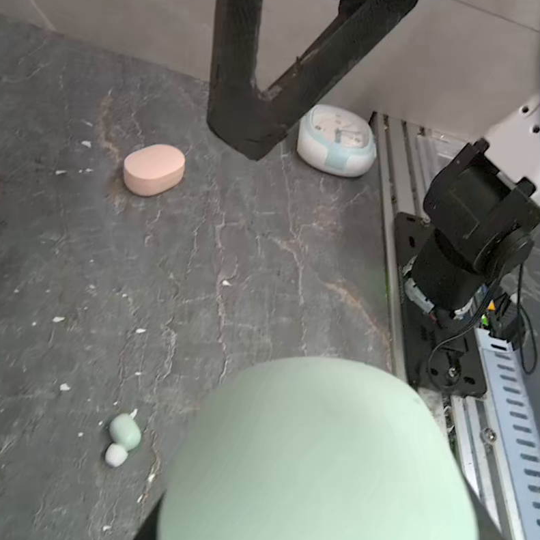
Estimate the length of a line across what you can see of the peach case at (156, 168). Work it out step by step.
Actual size ≈ 6.0 cm
Edges: (123, 180), (185, 159)
Size in the image = √((185 - 123)² + (180 - 159)²) = 65 px
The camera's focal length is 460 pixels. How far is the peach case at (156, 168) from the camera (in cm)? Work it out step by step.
Distance from the camera = focal length × actual size / size in the image = 460 × 6.0 / 65 = 42.5 cm
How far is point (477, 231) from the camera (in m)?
0.35
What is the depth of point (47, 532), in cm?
24.8
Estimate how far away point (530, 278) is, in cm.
52.7
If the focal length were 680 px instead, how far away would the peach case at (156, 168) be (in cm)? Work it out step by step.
Distance from the camera = focal length × actual size / size in the image = 680 × 6.0 / 65 = 62.8 cm
